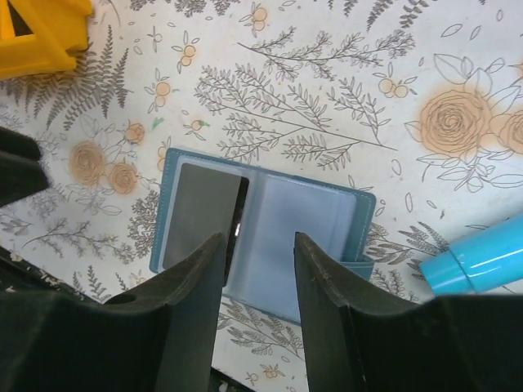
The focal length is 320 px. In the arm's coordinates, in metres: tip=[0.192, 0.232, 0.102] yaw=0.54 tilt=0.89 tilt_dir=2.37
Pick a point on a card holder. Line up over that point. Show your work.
Card holder: pixel (258, 206)
Where the gripper would land: (293, 226)
Offset right in the picture: about -0.026 m
Offset up in the picture: about 0.013 m
Picture right, in the arm's axes = (cos(yaw), sin(yaw)) = (cos(0.54), sin(0.54)) = (0.858, 0.514)
Picture up, in the arm's axes = (-sin(yaw), cos(yaw)) = (-0.514, 0.858)
Move = offset right * picture right + offset up * picture up = -0.026 * (0.858, 0.514) + 0.013 * (-0.514, 0.858) = (-0.029, -0.002) m
Target = tip + move = (0.192, 0.232) + (-0.029, -0.002) = (0.163, 0.230) m
Length of the move = sqrt((-0.029)^2 + (-0.002)^2) = 0.029 m
Lined up to begin with (within 0.02 m)? 0.029 >= 0.02, so no
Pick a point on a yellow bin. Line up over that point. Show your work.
Yellow bin: pixel (53, 28)
Where the gripper would land: (293, 226)
Offset right in the picture: about -0.176 m
Offset up in the picture: about 0.145 m
Picture right, in the arm's axes = (cos(yaw), sin(yaw)) = (cos(0.54), sin(0.54)) = (0.858, 0.514)
Picture up, in the arm's axes = (-sin(yaw), cos(yaw)) = (-0.514, 0.858)
Move = offset right * picture right + offset up * picture up = -0.176 * (0.858, 0.514) + 0.145 * (-0.514, 0.858) = (-0.226, 0.034) m
Target = tip + move = (0.192, 0.232) + (-0.226, 0.034) = (-0.034, 0.266) m
Length of the move = sqrt((-0.226)^2 + 0.034^2) = 0.229 m
Lined up to begin with (within 0.02 m)? 0.229 >= 0.02, so no
